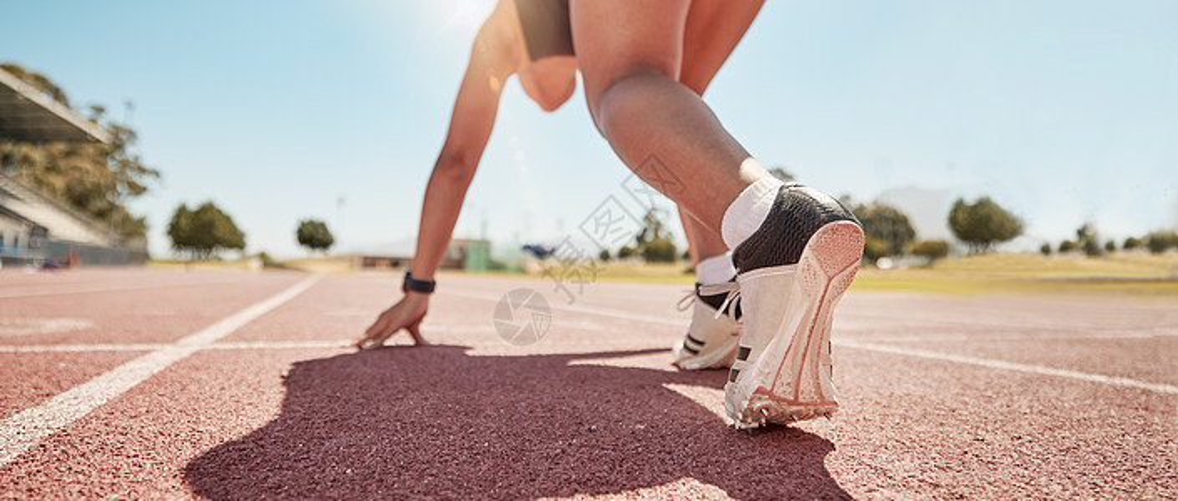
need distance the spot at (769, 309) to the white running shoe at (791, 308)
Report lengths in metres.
0.023 m.
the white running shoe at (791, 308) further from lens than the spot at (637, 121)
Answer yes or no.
No.
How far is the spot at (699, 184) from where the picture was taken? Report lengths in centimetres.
77.6 cm.
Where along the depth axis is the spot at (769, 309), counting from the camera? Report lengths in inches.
28.3 in.
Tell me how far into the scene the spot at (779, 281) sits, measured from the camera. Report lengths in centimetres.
71.6 cm.
